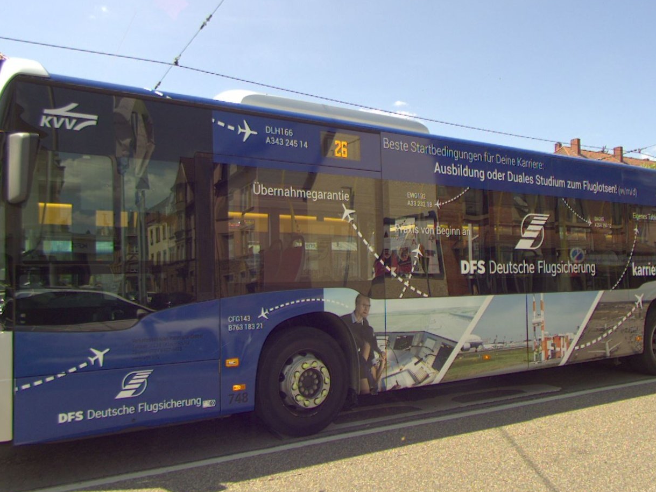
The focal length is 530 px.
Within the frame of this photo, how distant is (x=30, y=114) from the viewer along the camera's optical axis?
3631 millimetres

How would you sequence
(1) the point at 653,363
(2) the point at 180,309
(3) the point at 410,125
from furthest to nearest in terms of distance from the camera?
1. (1) the point at 653,363
2. (3) the point at 410,125
3. (2) the point at 180,309

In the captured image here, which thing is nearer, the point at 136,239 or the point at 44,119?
the point at 44,119

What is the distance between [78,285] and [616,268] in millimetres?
6705

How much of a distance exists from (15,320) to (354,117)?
10.9ft

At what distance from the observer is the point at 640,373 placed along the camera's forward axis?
7532 mm

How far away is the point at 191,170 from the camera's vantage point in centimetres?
417

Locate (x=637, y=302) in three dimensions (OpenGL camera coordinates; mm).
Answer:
(4312, -761, -7525)

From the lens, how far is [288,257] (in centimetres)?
486

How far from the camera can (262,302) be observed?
4.52 m

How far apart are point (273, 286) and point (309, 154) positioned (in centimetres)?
121

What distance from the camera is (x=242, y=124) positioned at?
454cm

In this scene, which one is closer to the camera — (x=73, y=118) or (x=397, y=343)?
(x=73, y=118)

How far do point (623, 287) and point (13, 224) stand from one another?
7313 mm

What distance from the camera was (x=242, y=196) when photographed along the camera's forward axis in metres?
6.77

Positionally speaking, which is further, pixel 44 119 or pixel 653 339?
pixel 653 339

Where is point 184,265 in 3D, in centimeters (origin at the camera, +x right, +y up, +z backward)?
(-112, -15, -408)

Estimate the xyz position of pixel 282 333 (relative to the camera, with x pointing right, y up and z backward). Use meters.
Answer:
(-0.40, -0.75, -4.68)

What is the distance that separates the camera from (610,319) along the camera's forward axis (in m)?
7.21

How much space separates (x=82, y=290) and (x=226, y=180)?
2.35 meters

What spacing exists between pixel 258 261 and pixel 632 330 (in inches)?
213

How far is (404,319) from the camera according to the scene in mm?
5340

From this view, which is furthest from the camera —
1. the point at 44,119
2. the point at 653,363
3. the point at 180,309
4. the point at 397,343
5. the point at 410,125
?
the point at 653,363
